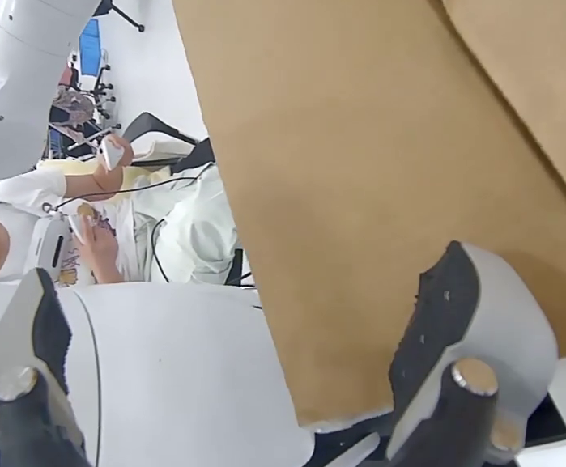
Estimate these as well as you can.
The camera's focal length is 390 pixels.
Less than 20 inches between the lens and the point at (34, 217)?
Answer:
no
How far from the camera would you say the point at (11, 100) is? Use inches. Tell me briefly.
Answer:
About 15.4 inches from the camera.
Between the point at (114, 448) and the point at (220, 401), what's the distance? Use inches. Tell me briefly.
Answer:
Best guess: 3.2 inches.
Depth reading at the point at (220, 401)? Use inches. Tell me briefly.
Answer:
Around 11.0 inches.
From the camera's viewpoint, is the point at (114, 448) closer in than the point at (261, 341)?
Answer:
yes
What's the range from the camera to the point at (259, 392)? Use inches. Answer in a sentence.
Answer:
The depth is 12.0 inches.
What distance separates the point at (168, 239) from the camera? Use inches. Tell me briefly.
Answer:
31.5 inches from the camera.
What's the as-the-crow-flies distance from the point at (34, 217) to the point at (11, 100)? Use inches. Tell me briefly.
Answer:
Estimated: 23.6 inches.
